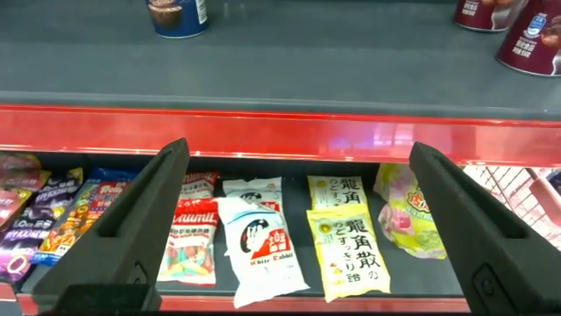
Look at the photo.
The bags near (259, 250) appears at a camera distance of nineteen inches.
A string stretched from the surface at (400, 46) to the bags near (259, 250) would measure fourteen inches.
From the surface at (294, 107) to the surface at (301, 173) it is sixteen inches.
The estimated depth of the surface at (400, 46) from the camera is eleven inches.
Straight-line distance, the surface at (181, 216) to the surface at (481, 230): twenty inches.
